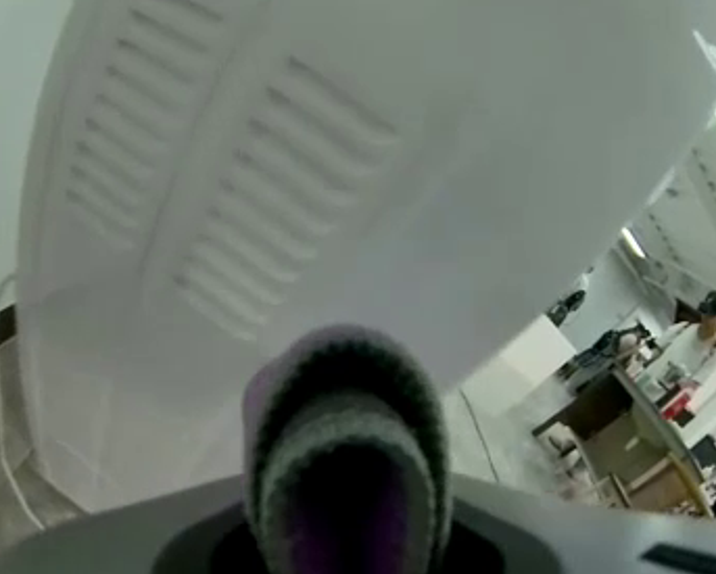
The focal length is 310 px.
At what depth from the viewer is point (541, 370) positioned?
9.511 ft

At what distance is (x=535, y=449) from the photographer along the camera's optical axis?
5.702 ft

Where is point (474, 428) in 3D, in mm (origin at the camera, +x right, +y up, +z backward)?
(585, -703, -1425)

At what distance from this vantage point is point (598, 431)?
1.783 m

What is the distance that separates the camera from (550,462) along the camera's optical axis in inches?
68.10

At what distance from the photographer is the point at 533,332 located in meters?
2.781

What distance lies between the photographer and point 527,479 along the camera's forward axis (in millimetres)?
1371

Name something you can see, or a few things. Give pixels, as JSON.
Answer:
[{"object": "folded purple knitted cloth", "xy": [341, 493]}]

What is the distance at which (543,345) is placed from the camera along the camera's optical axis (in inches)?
110.64

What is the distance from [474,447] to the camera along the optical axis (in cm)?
128.7
